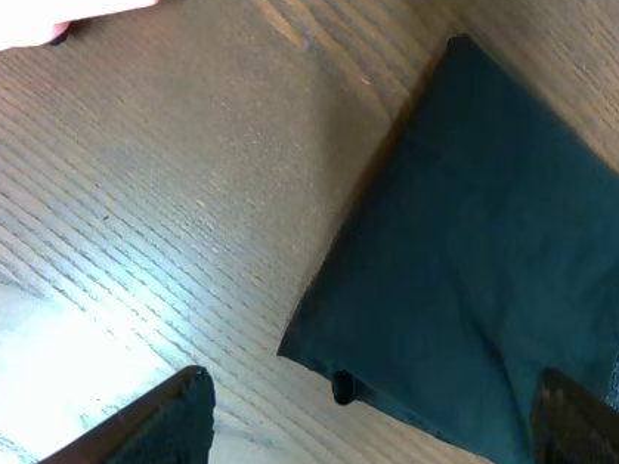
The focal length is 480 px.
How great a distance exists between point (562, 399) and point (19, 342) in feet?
0.852

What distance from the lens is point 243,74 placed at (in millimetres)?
254

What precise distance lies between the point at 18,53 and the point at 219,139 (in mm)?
100

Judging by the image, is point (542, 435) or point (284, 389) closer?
point (542, 435)

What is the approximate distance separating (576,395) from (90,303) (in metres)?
0.240

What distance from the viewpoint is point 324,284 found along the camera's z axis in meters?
0.268

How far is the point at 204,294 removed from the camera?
0.863ft

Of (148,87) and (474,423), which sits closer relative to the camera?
(148,87)

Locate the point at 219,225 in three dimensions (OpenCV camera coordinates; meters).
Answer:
(-0.046, -0.004, 0.260)

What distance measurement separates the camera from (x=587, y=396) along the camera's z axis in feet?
0.241

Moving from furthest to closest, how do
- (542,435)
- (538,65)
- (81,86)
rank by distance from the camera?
1. (538,65)
2. (81,86)
3. (542,435)

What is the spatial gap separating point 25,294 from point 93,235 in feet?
0.142

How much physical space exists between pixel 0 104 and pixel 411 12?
21.3 centimetres

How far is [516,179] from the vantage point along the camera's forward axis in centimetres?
27.2

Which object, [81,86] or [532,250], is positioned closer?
[81,86]

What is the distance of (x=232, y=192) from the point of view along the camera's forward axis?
0.259m

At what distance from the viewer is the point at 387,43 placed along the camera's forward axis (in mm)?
259

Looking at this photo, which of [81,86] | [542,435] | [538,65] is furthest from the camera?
[538,65]

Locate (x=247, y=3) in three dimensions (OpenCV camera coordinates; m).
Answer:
(-0.031, -0.118, 0.251)

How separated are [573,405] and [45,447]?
272 mm

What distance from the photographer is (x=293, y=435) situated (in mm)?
275

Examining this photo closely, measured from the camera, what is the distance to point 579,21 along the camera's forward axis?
10.56 inches

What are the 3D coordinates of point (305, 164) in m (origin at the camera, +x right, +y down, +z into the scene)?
(-0.002, -0.037, 0.261)
